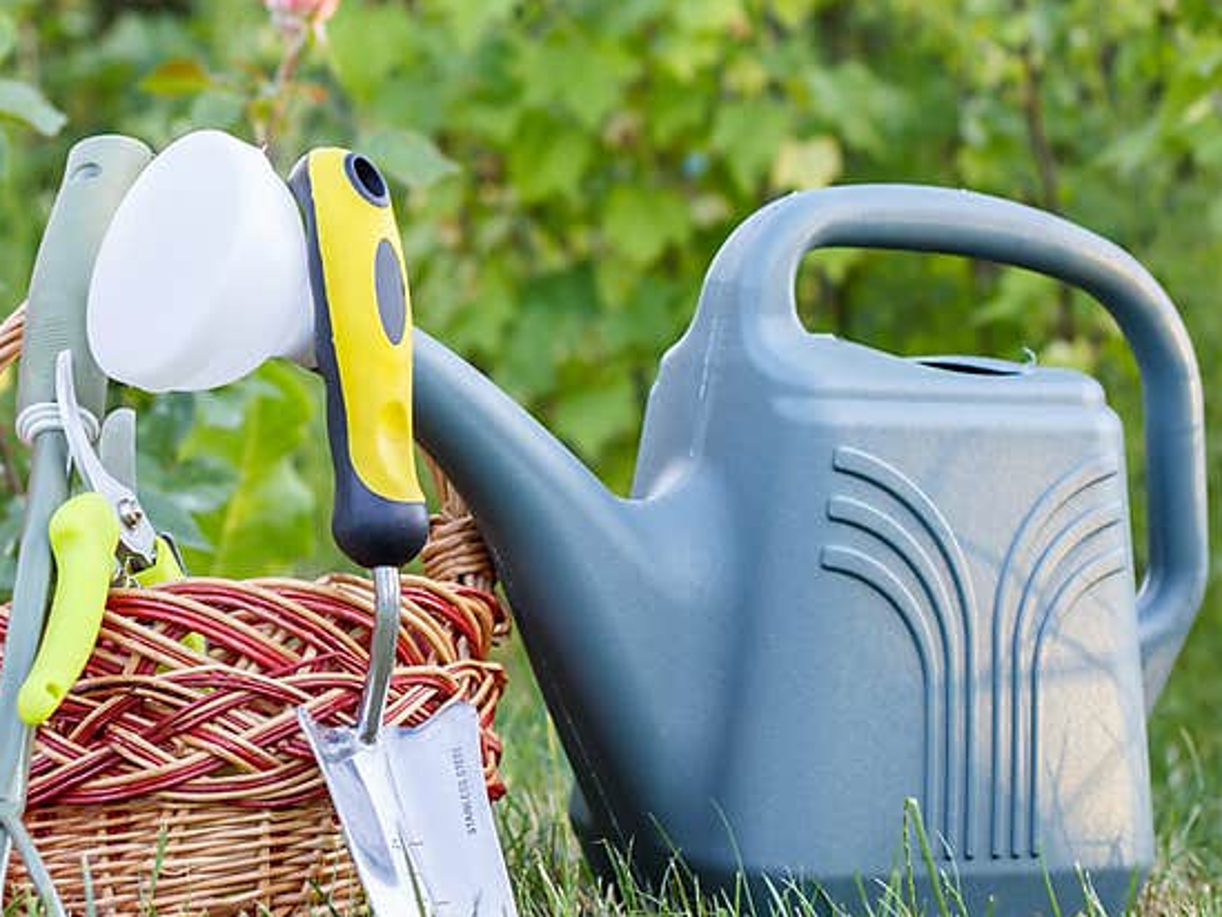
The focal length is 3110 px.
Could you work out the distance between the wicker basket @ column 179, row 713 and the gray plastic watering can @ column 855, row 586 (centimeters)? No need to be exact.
About 31 cm.
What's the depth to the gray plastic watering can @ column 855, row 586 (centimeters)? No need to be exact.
About 138 cm.
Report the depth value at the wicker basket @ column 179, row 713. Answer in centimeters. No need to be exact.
About 134 cm.
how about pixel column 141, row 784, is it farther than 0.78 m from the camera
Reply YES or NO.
YES.
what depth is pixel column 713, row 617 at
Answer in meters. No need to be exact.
About 1.40 m.
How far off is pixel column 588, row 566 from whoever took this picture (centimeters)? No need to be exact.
About 140 cm.
